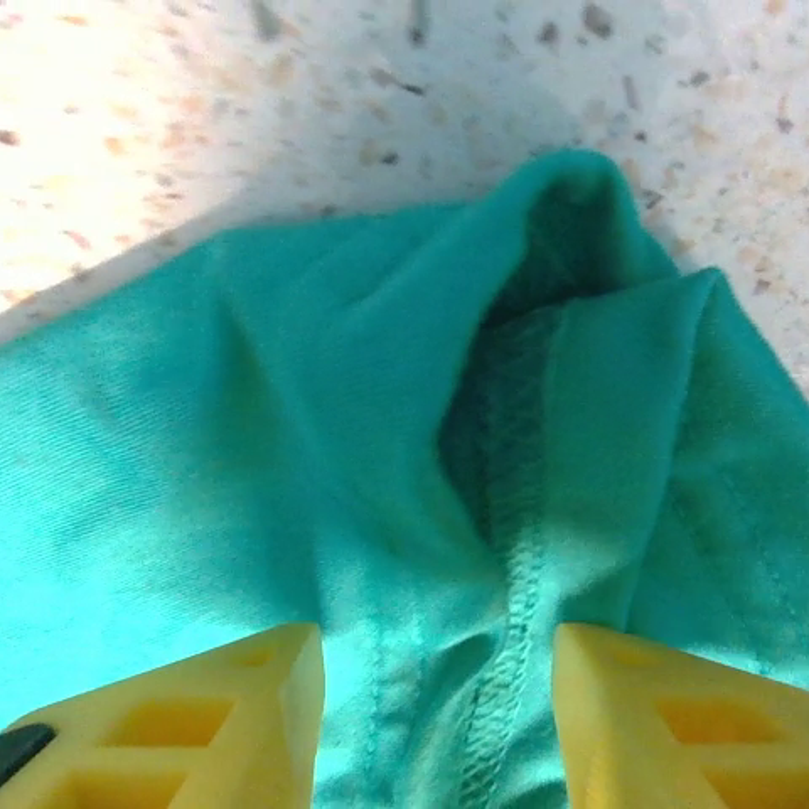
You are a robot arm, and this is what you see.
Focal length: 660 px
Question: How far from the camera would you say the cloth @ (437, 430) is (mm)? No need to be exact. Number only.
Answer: 78

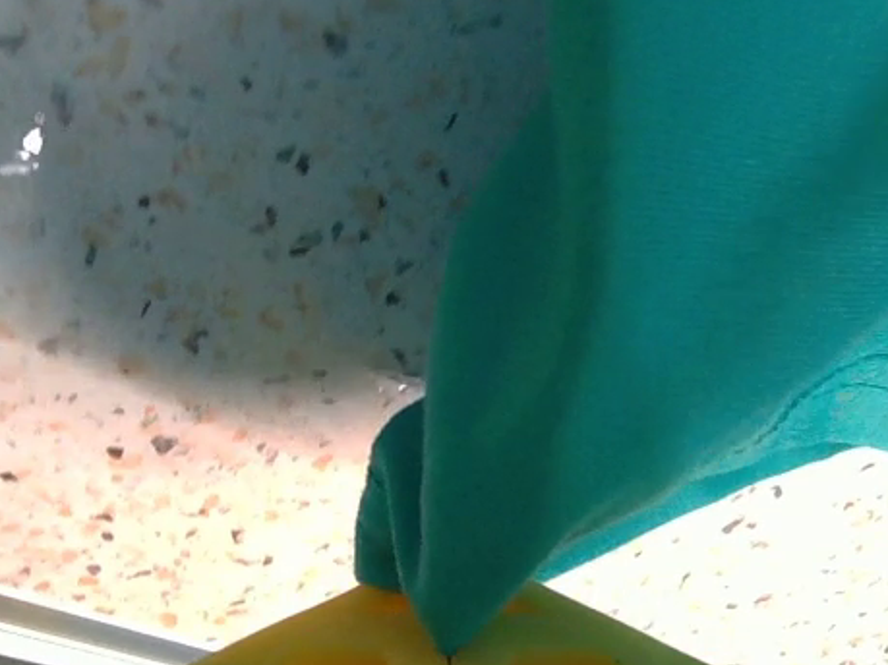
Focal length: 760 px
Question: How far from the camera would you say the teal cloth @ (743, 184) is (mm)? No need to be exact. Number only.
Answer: 80

